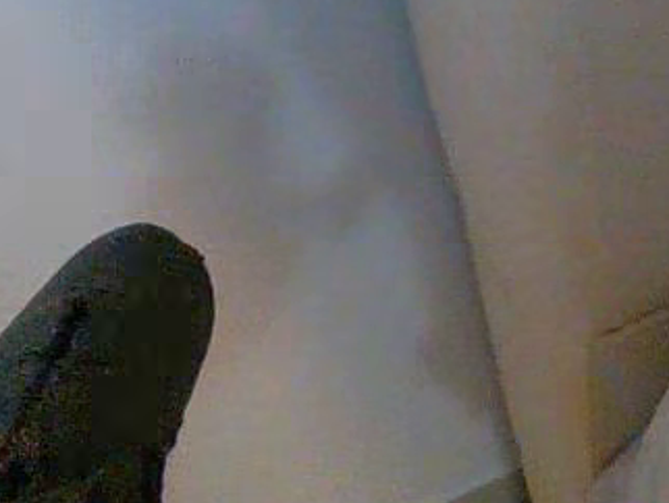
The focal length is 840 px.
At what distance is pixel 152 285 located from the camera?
0.308ft

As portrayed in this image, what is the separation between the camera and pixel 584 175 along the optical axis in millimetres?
290

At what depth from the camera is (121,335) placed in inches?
3.31

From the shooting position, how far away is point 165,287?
9.6 centimetres

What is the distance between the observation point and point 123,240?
0.101 m

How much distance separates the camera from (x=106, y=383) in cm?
7.9

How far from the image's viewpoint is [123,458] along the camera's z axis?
78 millimetres

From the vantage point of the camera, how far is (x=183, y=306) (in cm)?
9.9
